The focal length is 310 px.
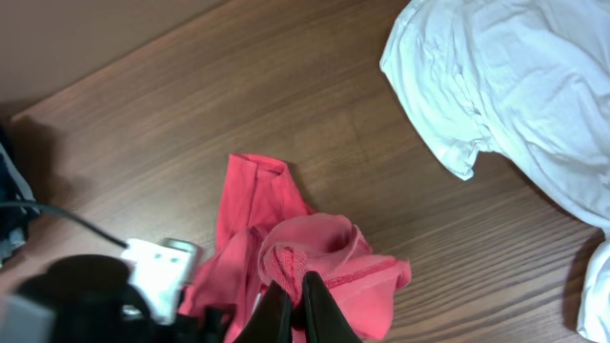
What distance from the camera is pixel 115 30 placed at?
0.52m

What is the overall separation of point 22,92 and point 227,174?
16.87 inches

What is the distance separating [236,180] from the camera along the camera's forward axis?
1.596 ft

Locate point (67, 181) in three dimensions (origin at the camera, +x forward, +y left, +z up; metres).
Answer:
(0.561, 0.430, -0.020)

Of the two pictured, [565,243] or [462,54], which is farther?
[462,54]

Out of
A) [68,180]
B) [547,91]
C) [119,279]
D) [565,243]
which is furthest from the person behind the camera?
[68,180]

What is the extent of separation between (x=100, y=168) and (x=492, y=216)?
64.7 centimetres

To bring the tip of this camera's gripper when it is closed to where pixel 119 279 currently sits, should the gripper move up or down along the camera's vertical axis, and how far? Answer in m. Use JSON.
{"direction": "down", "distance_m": 0.042}

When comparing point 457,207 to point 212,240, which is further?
point 212,240

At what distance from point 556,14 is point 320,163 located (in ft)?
1.37

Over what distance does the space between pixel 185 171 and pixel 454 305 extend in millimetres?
458

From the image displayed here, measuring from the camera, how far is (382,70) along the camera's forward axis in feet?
1.61

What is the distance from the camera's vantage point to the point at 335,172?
48.1 cm

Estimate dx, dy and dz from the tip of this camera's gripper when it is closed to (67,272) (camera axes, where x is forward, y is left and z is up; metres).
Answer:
(0.112, 0.159, -0.034)

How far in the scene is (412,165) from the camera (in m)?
0.46

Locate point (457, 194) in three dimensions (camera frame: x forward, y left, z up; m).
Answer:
(0.446, -0.225, -0.035)

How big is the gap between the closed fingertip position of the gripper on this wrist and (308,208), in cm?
37.2

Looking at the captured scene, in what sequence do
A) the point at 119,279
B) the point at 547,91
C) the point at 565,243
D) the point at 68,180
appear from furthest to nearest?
the point at 68,180, the point at 547,91, the point at 565,243, the point at 119,279

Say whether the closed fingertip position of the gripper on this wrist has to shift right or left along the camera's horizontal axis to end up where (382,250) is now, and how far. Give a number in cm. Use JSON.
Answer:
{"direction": "right", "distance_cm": 11.8}

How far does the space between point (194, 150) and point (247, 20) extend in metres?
0.25

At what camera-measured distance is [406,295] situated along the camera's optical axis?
0.43 meters

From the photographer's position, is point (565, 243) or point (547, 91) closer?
point (565, 243)

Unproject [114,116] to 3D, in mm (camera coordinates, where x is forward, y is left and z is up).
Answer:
(565, 345, 100)

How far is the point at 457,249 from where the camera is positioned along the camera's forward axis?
0.43 m

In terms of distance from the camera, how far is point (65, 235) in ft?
1.78

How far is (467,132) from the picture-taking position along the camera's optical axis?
44.9cm

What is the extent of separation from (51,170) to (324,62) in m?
0.54
